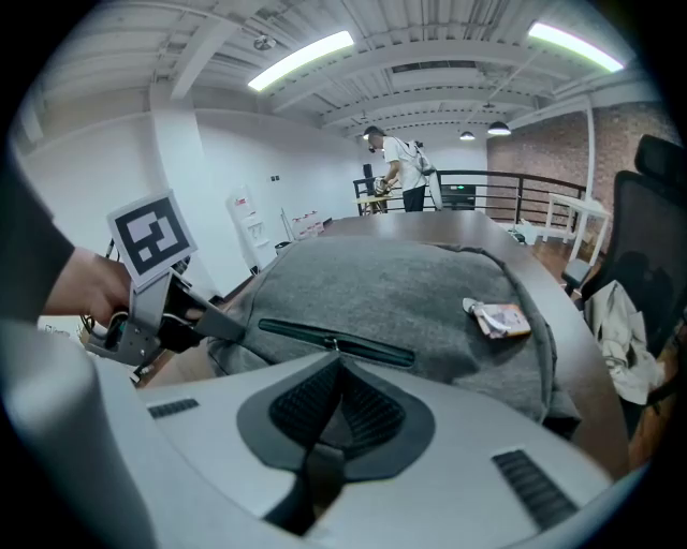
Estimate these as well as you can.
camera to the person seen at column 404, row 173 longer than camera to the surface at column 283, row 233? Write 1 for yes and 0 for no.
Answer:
0
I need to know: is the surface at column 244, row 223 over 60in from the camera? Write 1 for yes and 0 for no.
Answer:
1
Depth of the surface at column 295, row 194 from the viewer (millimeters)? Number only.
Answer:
2985
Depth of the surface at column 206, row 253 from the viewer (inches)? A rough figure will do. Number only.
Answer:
64
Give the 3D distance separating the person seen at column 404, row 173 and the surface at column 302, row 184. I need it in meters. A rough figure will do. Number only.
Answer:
2.23
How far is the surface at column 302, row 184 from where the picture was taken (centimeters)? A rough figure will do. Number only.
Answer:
311
